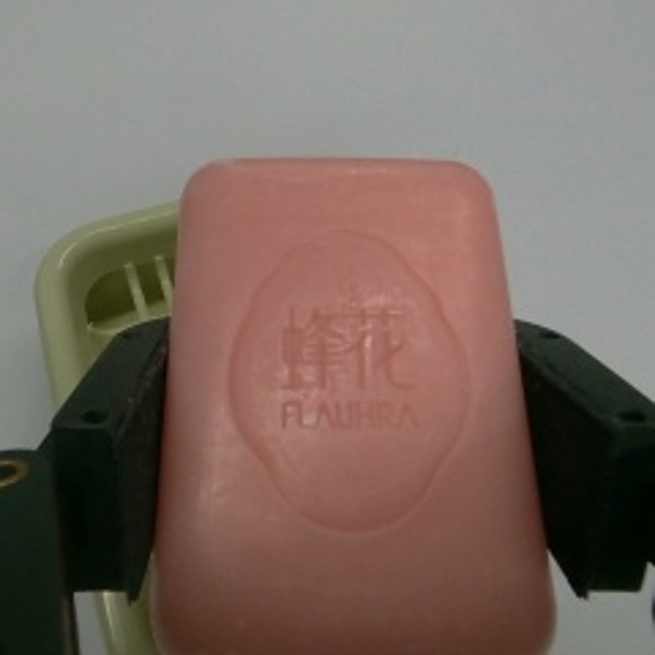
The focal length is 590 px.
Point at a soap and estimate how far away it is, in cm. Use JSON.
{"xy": [347, 541], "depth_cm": 7.3}
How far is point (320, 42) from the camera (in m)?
0.248
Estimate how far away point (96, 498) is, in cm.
6.9
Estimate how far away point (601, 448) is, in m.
0.069
